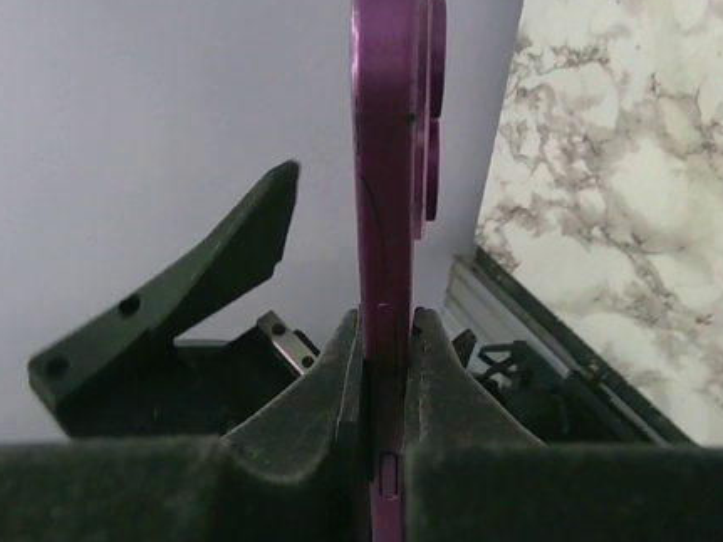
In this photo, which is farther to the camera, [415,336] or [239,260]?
[239,260]

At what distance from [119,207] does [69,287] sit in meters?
0.105

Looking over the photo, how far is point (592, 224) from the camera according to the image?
53.4 centimetres

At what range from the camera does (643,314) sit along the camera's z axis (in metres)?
0.468

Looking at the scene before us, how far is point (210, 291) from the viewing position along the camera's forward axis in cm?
25.9

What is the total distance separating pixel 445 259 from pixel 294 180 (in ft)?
1.906

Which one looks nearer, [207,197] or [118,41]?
[118,41]

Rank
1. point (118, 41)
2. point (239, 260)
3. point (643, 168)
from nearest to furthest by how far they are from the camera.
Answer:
1. point (239, 260)
2. point (643, 168)
3. point (118, 41)

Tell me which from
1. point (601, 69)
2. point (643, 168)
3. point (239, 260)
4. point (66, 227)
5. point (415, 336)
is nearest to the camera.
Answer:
point (415, 336)

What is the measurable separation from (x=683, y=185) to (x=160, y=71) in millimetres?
503

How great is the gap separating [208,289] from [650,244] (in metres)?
0.338

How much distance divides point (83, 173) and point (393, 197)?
666 mm

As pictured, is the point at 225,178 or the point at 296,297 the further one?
the point at 296,297

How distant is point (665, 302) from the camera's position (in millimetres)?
446

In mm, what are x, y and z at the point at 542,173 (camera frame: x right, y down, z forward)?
(174, -93, 616)

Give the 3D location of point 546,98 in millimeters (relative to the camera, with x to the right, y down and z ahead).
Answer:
(179, -168, 618)

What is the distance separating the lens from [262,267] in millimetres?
275

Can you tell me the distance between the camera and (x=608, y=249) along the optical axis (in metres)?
0.512

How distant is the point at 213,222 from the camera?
73.4cm

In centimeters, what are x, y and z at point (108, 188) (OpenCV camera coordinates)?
(-25.9, -8.5, 69.8)

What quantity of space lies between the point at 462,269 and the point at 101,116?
42.5 centimetres

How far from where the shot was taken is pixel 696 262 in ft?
1.365

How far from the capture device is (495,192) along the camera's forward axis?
2.338 feet
